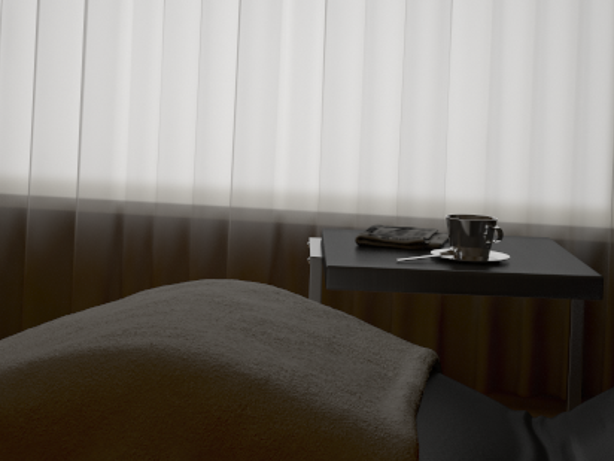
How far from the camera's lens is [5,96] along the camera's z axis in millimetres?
3586

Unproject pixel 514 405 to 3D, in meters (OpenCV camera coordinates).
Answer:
(0.54, 0.45, 3.55)

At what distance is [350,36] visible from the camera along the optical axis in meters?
3.46

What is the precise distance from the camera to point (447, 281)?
240 centimetres

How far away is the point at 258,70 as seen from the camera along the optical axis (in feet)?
11.4

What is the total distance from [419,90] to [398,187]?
259mm

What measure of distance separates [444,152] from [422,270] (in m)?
1.07

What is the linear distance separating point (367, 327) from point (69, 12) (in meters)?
1.73

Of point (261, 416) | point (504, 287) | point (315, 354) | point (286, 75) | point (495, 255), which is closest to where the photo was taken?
point (261, 416)

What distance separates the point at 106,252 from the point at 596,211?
4.31ft

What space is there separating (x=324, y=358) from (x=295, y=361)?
74 millimetres

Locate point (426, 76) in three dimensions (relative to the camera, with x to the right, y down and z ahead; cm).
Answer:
(31, -40, 343)

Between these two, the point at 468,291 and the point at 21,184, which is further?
the point at 21,184

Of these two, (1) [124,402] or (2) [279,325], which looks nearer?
(1) [124,402]

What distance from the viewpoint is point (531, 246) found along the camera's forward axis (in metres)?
2.75

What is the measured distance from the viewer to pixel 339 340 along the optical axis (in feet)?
6.68

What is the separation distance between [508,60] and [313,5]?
0.53m

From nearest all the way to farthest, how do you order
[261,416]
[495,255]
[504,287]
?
[261,416] → [504,287] → [495,255]

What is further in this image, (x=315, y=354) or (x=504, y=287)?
(x=504, y=287)

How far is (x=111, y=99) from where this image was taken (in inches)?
140

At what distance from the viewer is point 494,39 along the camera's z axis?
3.37m

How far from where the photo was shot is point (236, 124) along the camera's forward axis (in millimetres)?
3492

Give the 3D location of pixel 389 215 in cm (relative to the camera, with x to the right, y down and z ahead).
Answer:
(22, -4, 352)
